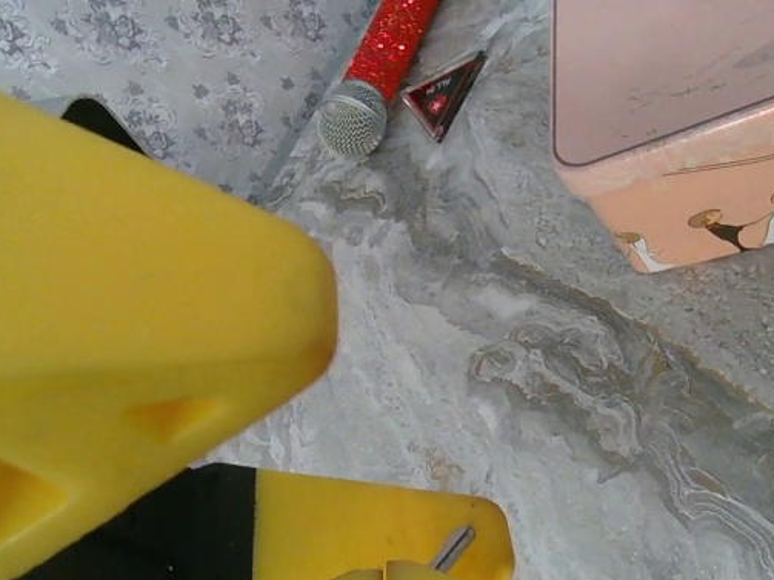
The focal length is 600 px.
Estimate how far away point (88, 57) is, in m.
0.468
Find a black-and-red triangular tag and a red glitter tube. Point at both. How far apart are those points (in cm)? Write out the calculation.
Black-and-red triangular tag: at (434, 100), depth ≈ 41.9 cm
Red glitter tube: at (400, 22), depth ≈ 44.1 cm
Gap in the image plane ≈ 7.2 cm
Depth gap = 44.1 − 41.9 = 2.2 cm
Straight-line distance = √(gap in the image plane² + depth gap²) = √(7.2² + 2.2²) = 7.5 cm
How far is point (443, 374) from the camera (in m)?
0.339
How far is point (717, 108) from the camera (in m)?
0.195
